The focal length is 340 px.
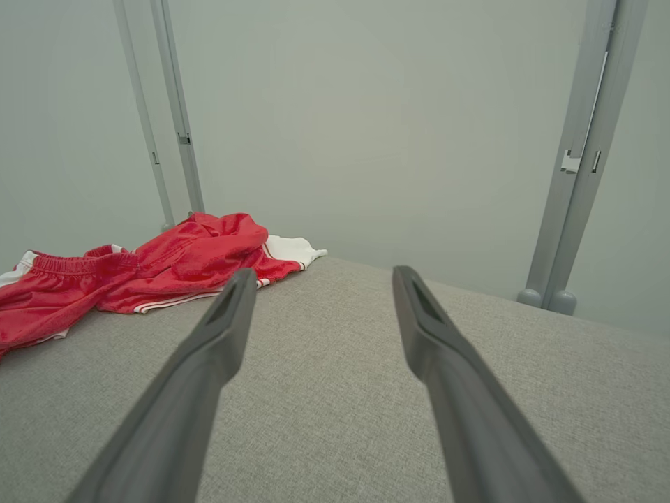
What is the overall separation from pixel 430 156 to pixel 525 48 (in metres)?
0.213

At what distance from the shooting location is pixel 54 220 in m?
0.746

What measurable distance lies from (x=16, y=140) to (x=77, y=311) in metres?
0.571

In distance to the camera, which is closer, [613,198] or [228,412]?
[228,412]

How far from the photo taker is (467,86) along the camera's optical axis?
0.592 m

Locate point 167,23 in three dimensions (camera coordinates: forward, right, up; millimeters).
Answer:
(865, -439, 601)

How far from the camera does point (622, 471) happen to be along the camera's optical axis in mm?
218

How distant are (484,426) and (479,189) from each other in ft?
2.098

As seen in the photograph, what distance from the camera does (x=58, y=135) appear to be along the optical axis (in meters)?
0.722

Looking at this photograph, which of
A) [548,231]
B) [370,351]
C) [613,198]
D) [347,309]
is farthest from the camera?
[548,231]

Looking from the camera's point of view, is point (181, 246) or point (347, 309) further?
point (181, 246)

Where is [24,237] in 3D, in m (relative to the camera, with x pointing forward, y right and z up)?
(0.700, -0.682, 0.031)

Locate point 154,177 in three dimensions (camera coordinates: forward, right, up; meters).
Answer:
(0.944, -0.511, 0.209)

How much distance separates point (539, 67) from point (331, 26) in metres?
0.379

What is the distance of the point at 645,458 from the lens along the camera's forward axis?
0.742 feet

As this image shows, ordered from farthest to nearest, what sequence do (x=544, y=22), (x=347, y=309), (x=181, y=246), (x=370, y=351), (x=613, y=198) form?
(x=613, y=198)
(x=544, y=22)
(x=181, y=246)
(x=347, y=309)
(x=370, y=351)

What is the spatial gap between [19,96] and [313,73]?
0.612m

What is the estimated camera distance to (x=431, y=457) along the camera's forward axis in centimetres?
22.7

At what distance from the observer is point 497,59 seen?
1.830 feet

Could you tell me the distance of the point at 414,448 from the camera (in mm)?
233

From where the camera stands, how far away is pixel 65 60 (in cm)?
70.4

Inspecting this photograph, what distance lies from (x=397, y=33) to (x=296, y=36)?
222 millimetres

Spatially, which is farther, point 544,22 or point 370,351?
point 544,22
